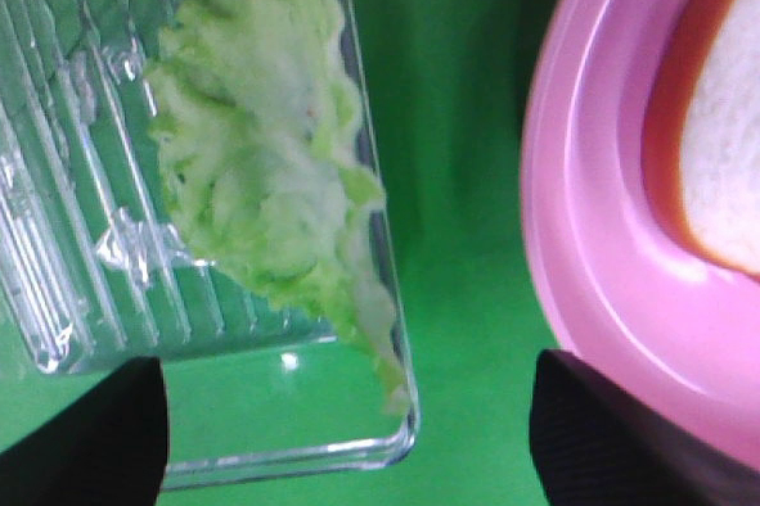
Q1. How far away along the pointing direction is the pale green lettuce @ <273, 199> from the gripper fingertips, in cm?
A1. Looks like 7.1 centimetres.

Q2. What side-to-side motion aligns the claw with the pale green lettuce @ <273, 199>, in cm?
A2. For the pale green lettuce @ <273, 199>: 2.0 centimetres to the left.

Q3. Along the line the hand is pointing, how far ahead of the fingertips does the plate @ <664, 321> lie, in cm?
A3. Roughly 6.0 centimetres.

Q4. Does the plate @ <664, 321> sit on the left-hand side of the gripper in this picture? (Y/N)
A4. N

